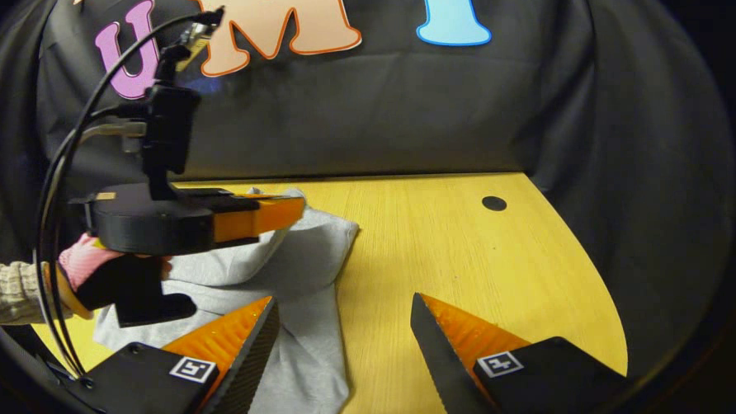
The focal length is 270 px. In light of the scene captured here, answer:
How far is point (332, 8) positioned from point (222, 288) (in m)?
0.613

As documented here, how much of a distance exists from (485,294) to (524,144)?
0.470 metres

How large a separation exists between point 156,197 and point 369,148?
0.486 m

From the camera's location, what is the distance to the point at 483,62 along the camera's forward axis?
0.468 meters

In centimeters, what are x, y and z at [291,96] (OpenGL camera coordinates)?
(-16.0, 26.7, -50.6)

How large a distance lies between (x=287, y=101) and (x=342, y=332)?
1.660 ft

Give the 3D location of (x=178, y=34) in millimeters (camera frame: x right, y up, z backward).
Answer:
(-426, 447, -359)

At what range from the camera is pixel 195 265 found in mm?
345

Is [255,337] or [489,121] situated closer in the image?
[255,337]

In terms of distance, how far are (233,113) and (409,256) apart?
0.508 meters

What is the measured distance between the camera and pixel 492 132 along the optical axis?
558mm

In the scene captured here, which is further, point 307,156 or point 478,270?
point 307,156

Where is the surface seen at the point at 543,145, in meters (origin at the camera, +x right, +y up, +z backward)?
(0.487, 0.179, -0.594)

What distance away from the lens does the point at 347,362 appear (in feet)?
0.842

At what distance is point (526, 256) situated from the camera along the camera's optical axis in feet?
1.252

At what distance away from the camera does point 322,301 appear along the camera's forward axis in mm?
322

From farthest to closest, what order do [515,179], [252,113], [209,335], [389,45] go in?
[515,179] > [252,113] > [389,45] > [209,335]

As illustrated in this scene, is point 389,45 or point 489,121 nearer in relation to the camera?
point 389,45

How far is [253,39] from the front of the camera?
0.412 meters

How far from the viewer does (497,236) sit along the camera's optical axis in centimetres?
42.5

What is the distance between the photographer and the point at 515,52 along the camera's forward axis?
1.477 ft

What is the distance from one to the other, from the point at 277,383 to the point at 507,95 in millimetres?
728

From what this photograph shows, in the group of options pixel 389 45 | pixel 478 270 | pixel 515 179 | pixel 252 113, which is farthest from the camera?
pixel 515 179
